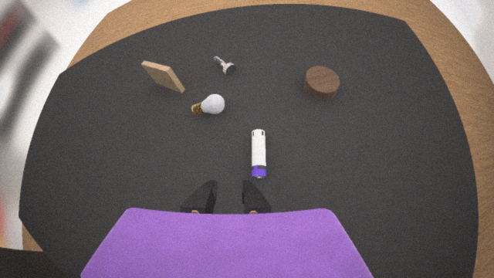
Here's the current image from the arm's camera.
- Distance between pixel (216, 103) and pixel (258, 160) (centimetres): 10.6
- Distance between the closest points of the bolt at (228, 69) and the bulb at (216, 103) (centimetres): 5.1
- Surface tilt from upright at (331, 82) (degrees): 90
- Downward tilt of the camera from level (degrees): 66
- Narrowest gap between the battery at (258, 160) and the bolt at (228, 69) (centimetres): 12.4
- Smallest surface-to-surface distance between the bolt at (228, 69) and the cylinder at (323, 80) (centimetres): 12.3
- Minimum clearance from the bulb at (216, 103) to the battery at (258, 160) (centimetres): 6.1
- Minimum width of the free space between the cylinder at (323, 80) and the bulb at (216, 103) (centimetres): 13.3
